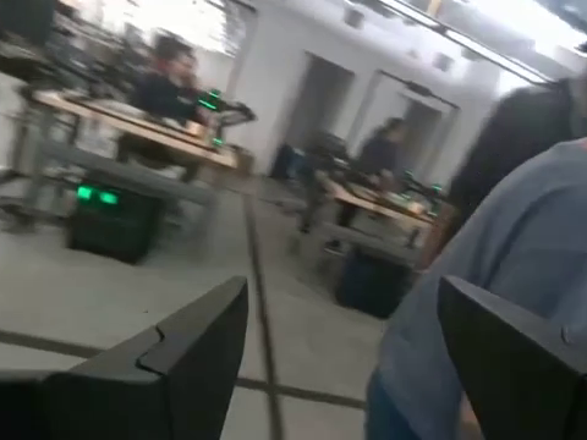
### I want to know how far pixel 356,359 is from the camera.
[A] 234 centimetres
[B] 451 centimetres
A

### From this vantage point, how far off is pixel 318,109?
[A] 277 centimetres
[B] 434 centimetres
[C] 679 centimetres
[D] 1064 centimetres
B

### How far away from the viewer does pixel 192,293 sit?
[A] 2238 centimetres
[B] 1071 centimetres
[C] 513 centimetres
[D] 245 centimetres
D

